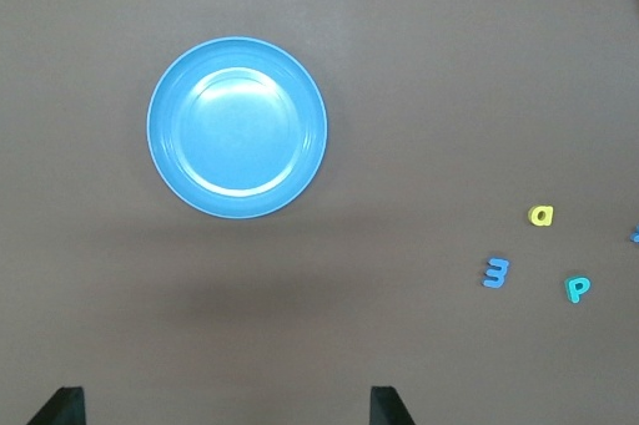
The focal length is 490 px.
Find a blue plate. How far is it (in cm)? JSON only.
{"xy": [237, 122], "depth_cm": 54.6}
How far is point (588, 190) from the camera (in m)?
0.572
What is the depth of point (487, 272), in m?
0.588
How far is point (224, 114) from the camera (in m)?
0.544
